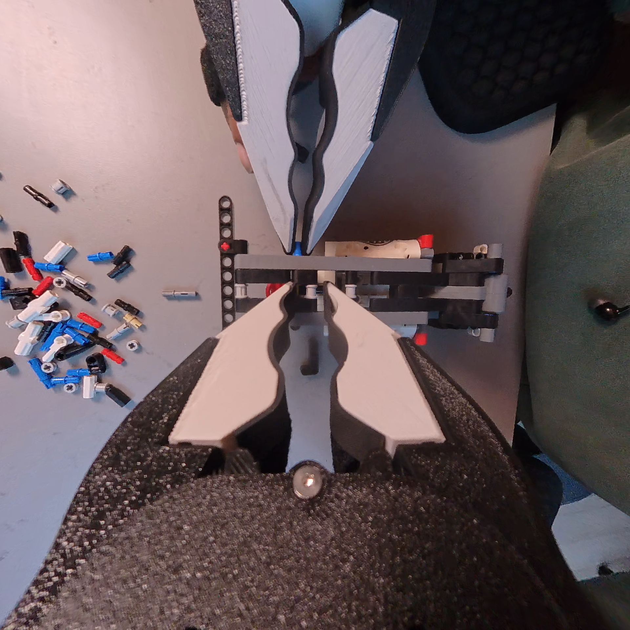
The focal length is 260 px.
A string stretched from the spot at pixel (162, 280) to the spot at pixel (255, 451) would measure seven inches.
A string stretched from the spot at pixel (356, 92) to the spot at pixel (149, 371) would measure nine inches.
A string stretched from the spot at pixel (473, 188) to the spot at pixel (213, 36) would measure nine inches.
